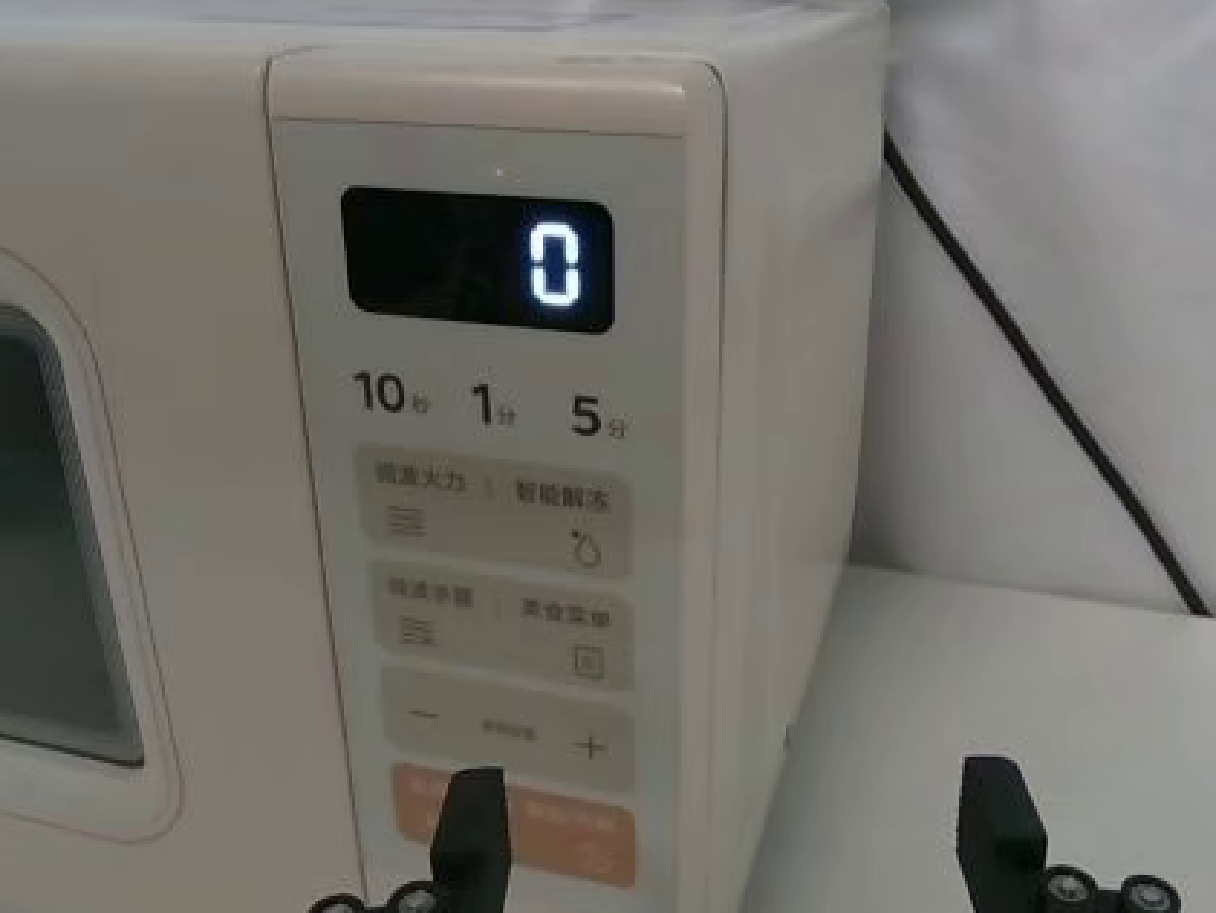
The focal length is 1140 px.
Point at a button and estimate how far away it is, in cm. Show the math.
Location: (576, 743)
Opposite edges: (382, 704), (634, 754)
Size in the image = √((634 - 382)² + (754 - 704)²) = 257 px
Real size ≈ 5.8 cm
Distance = focal length × real size / size in the image = 1140 × 5.8 / 257 = 25.7 cm
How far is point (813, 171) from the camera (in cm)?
30.0
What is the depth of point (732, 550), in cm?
23.9
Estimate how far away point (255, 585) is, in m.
0.250
